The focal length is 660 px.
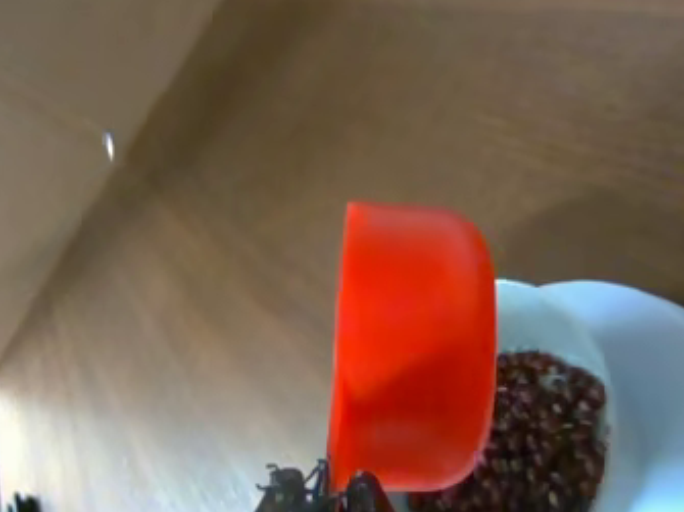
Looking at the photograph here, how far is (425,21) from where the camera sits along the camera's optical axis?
532 mm

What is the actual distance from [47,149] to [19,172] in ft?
0.16

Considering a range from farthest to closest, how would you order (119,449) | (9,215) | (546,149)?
(9,215), (119,449), (546,149)

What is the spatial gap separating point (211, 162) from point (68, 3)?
0.34 m

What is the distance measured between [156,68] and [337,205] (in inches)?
21.24

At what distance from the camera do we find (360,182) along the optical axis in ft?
1.64

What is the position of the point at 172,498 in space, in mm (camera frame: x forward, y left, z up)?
(494, 127, -183)

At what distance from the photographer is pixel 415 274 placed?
11.7 cm

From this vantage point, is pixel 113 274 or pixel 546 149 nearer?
pixel 546 149

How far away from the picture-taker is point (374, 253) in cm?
12.0

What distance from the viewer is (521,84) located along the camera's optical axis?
420 mm

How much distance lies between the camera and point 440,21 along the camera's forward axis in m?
0.52

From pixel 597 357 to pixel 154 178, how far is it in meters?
0.69

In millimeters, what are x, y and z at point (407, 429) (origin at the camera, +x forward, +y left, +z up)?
(109, -11, -28)

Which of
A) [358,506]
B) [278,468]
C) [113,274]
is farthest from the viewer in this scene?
[113,274]

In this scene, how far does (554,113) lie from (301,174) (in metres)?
0.24

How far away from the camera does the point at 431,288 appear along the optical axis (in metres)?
0.12

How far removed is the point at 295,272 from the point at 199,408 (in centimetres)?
13.4

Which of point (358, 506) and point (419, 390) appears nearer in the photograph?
point (358, 506)

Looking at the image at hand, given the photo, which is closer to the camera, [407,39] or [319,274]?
[319,274]

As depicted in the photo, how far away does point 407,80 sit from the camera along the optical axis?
51.5 cm

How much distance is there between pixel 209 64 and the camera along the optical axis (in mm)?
855

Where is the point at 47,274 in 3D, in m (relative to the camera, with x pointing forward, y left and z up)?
(0.954, 0.425, -0.027)
